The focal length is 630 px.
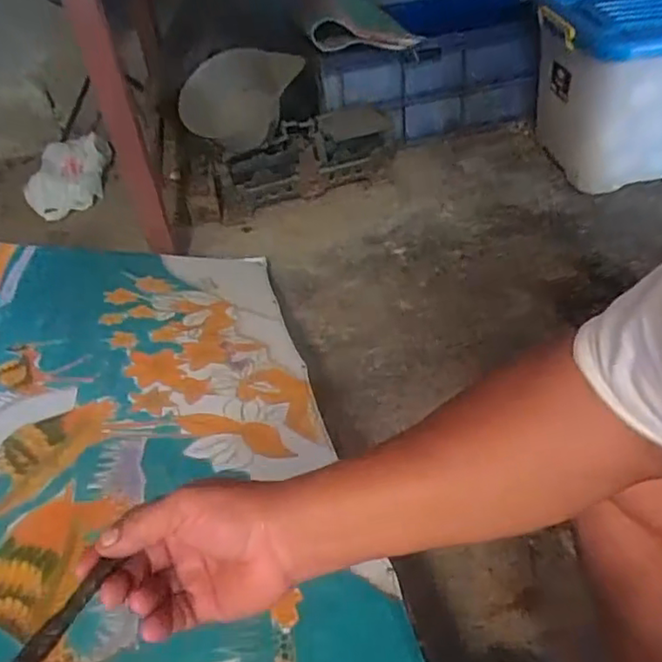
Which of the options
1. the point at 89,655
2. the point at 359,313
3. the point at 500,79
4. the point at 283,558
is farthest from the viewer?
the point at 500,79

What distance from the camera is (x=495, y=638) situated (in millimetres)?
781

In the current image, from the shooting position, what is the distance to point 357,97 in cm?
157.2

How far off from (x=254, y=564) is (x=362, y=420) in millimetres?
672

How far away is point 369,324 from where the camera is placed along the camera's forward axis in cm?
121.5

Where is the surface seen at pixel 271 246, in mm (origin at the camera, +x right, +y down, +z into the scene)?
(-151, -214, 1581)

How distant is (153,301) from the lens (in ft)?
3.65

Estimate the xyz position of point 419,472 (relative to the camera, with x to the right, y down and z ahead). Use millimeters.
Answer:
(55, 87, 387)

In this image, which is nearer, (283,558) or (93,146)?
(283,558)

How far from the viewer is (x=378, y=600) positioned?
609 millimetres

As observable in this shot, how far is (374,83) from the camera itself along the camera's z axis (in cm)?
154.3

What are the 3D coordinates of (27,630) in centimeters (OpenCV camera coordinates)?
(-26.9, 26.5, 55.6)

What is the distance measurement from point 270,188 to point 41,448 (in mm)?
917

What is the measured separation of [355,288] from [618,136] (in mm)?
676

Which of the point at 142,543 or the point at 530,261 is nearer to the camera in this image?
the point at 142,543

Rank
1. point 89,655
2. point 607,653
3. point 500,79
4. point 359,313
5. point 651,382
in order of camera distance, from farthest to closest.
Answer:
point 500,79 > point 359,313 > point 607,653 > point 89,655 > point 651,382

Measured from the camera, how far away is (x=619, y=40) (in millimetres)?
1250

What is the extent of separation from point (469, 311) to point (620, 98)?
567mm

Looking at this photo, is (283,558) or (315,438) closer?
(283,558)

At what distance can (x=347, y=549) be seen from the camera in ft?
1.29

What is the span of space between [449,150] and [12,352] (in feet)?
3.86

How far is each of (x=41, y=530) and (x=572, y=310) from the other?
3.176ft

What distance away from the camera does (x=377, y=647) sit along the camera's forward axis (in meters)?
0.57
